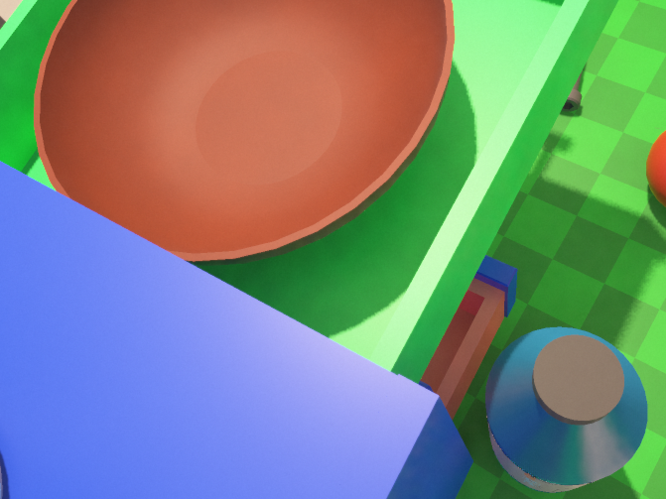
Distance of point (664, 340) from the lens? Tell me briefly.
=> About 43.5 centimetres from the camera.
If I'm looking through this camera, how far away is the bottle at (570, 396)? Tell me briefly.
=> Looks like 24.6 centimetres.
What's the spatial distance between the bottle at (570, 396) and the bowl at (244, 85)? Tell me briefly.
=> Estimated: 20.6 centimetres.
How far into the scene is the bowl at (244, 85), counting from the camera? Tell me briefly.
=> Around 34.1 centimetres.
depth of point (503, 313)
Tell me briefly.
=> 43.8 centimetres.
